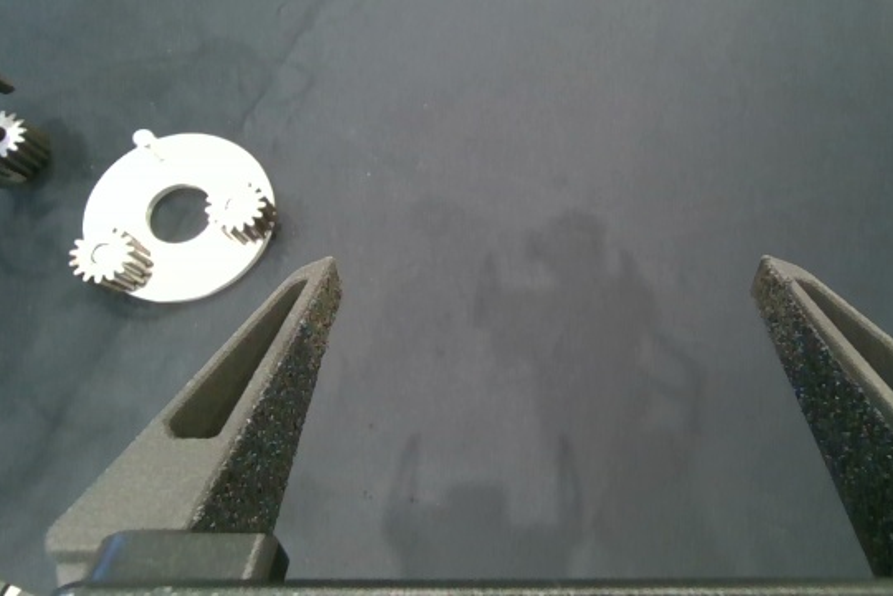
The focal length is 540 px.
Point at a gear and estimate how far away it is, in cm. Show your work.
Location: (113, 259)
Opposite edges: (104, 286), (119, 230)
Size in pixels = √((119 - 104)² + (286 - 230)²) = 58 px
True size ≈ 4.0 cm
Distance from the camera = focal length × true size / size in pixels = 540 × 4.0 / 58 = 37.2 cm
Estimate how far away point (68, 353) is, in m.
0.381
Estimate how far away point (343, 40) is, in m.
0.471
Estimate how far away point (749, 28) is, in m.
0.498
